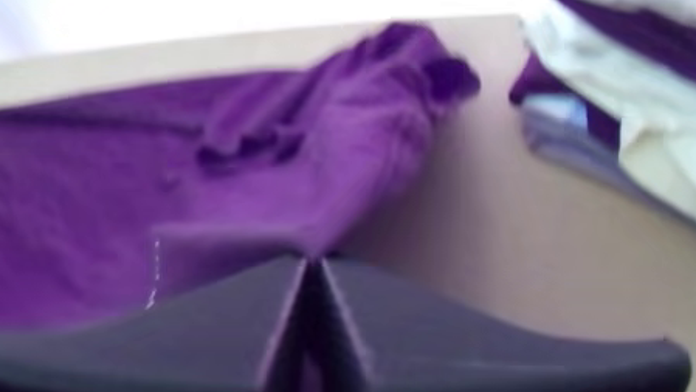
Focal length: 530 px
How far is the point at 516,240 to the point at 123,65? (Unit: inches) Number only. 18.6
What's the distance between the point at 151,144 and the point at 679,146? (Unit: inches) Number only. 17.0
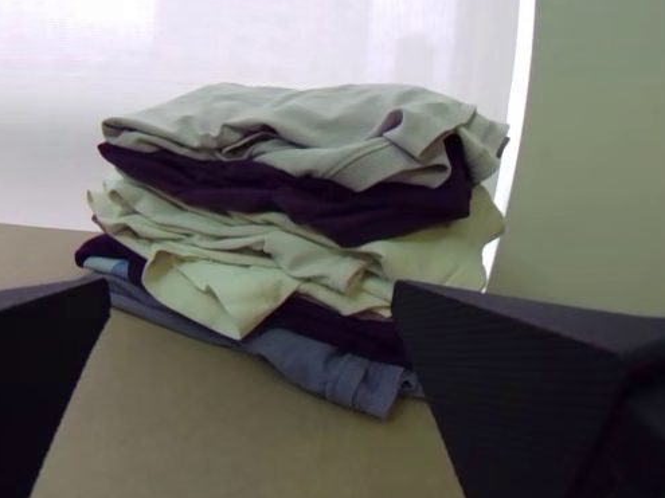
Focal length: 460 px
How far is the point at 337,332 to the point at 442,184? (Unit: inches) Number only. 5.0
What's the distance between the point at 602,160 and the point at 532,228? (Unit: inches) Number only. 6.8
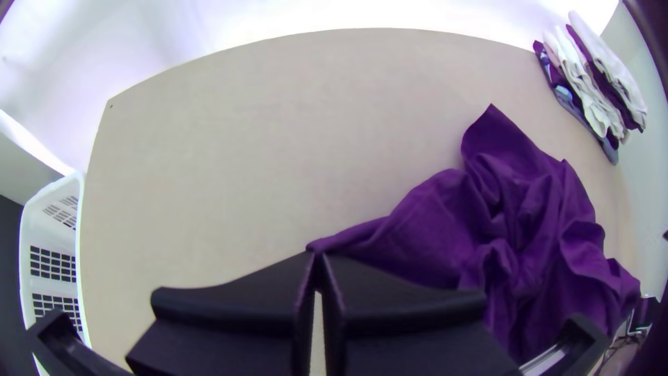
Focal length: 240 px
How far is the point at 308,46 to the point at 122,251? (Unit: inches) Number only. 14.3
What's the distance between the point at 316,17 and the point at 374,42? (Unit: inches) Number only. 4.6
